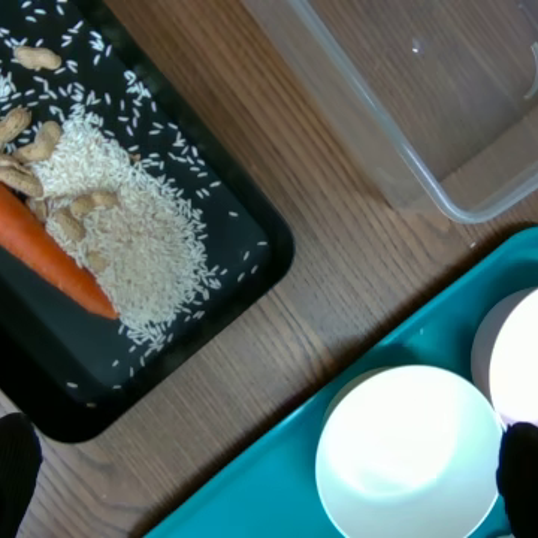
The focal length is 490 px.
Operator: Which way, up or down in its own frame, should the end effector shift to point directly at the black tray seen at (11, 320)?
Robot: down
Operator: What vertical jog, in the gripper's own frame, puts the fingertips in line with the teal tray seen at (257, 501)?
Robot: 21.5 cm down
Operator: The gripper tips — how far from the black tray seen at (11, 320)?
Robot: approx. 26.9 cm
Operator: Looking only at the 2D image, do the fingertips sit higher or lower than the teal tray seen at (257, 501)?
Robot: higher
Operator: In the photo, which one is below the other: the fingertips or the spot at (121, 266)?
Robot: the fingertips
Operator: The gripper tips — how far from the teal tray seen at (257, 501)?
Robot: approx. 26.6 cm
